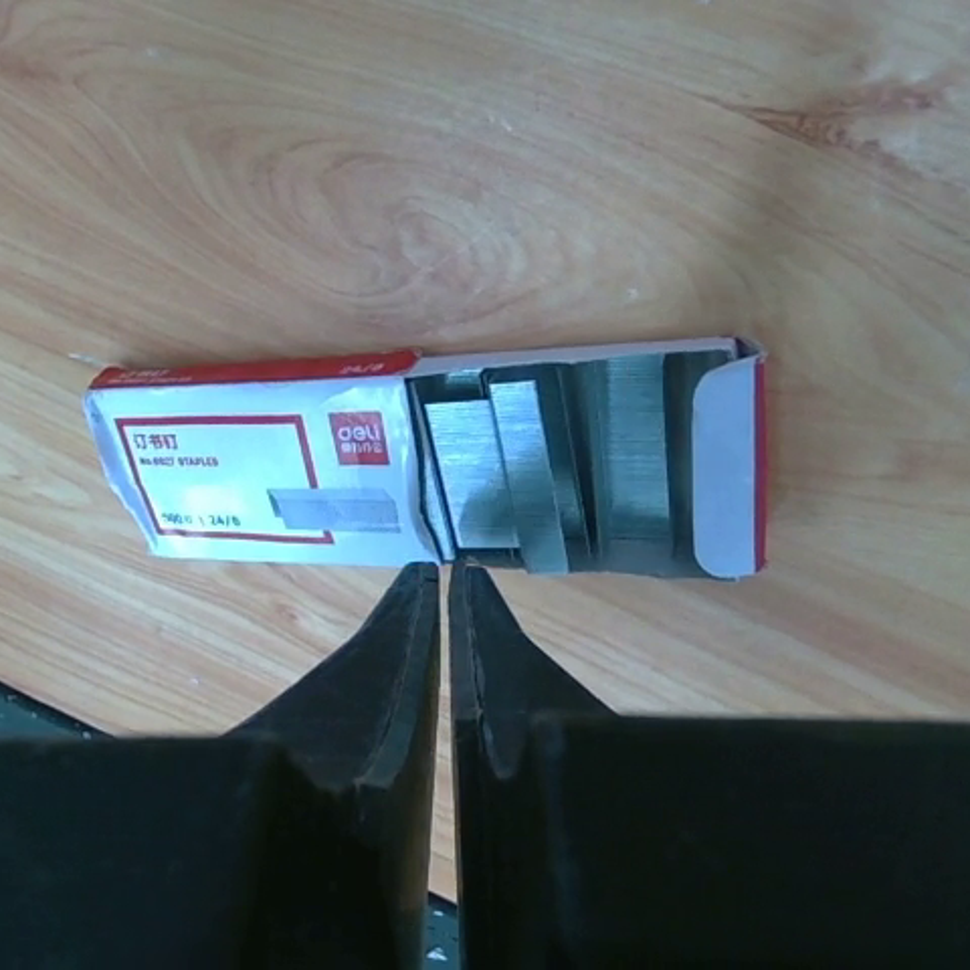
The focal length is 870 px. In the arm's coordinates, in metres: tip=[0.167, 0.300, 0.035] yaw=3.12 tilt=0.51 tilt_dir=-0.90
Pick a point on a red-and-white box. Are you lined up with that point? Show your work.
Red-and-white box: at (263, 469)
Where the gripper would land: (430, 554)
Offset right in the image ≈ -0.032 m
Offset up in the image ≈ 0.012 m
Image right, in the arm's axes = (cos(yaw), sin(yaw)) = (cos(3.12), sin(3.12)) = (-1.000, 0.022)
Image up, in the arm's axes = (-sin(yaw), cos(yaw)) = (-0.022, -1.000)
Move = offset right × image right + offset up × image up = -0.032 × (-1.000, 0.022) + 0.012 × (-0.022, -1.000) = (0.032, -0.013) m
New position = tip + move = (0.167, 0.300) + (0.032, -0.013) = (0.199, 0.287) m
Distance to move = √(0.032² + (-0.013)²) = 0.035 m
Lined up (within 0.02 m)? 0.035 ≥ 0.02, so no
